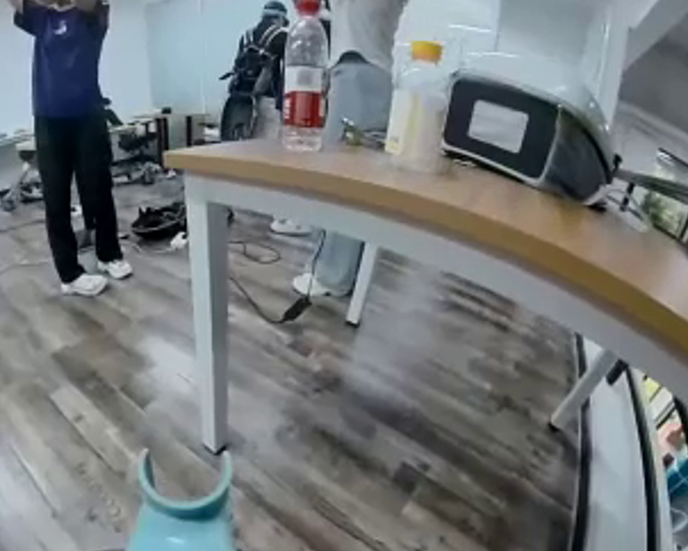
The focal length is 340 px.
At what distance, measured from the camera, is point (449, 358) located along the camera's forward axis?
1.560 m

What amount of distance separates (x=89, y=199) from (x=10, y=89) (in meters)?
3.624

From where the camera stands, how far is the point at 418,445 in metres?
1.067

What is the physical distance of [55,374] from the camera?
2.975ft

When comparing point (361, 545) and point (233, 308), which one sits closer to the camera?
point (361, 545)

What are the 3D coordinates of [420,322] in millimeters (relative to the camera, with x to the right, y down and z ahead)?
(374, 215, 1786)

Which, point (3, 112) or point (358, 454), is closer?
point (358, 454)

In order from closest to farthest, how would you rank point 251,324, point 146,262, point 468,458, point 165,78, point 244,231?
1. point 468,458
2. point 251,324
3. point 146,262
4. point 244,231
5. point 165,78

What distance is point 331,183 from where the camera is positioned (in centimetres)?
41.8

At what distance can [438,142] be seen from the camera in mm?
507

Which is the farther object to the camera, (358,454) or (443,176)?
(358,454)

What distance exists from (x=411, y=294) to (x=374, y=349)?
0.636 meters

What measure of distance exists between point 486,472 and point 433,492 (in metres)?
0.231

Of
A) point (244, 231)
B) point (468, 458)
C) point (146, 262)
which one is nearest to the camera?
point (468, 458)

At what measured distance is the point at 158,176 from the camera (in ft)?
12.833

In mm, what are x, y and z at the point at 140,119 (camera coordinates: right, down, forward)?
(-2452, -2258, 4114)

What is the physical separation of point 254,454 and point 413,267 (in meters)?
1.784

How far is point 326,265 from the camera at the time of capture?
1796 mm

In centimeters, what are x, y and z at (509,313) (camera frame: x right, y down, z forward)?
(99.1, 18.0, 218.5)

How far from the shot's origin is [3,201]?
110.62 inches

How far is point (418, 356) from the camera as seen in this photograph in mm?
1512

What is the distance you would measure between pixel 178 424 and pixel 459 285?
75.60 inches

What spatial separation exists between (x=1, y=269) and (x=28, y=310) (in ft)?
2.456
